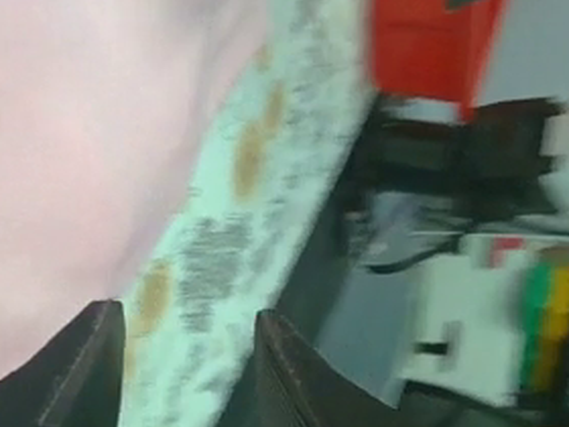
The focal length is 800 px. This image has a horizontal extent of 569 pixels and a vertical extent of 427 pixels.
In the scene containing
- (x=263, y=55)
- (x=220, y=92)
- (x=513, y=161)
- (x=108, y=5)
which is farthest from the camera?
(x=513, y=161)

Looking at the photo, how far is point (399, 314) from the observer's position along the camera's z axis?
1.012 m

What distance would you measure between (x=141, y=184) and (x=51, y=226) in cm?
5.7

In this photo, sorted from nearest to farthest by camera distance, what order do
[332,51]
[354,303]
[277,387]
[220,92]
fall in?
[277,387] → [220,92] → [332,51] → [354,303]

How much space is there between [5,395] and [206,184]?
0.850ft

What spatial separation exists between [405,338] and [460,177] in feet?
1.702

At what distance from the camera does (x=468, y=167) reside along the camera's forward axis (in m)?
0.614

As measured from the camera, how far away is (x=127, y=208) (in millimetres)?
282

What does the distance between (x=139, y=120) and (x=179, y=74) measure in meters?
0.035

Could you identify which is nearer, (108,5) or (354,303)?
(108,5)

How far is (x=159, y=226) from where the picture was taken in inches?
12.20

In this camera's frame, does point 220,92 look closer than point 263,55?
Yes

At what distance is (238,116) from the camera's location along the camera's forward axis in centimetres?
37.4

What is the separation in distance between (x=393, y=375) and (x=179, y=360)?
0.731 meters

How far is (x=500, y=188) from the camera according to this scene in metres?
0.606

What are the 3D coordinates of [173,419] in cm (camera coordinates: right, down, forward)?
(-5.0, 9.4, 35.7)

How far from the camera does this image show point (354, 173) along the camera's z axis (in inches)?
24.32

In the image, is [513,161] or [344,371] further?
[344,371]

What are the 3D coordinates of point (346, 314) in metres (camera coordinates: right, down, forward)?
(0.052, 0.087, 0.695)

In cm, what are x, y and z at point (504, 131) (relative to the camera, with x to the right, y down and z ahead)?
(16.1, -6.1, 61.2)

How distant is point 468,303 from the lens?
2573 mm

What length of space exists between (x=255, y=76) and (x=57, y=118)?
168mm

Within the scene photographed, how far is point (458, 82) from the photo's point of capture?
60.0cm
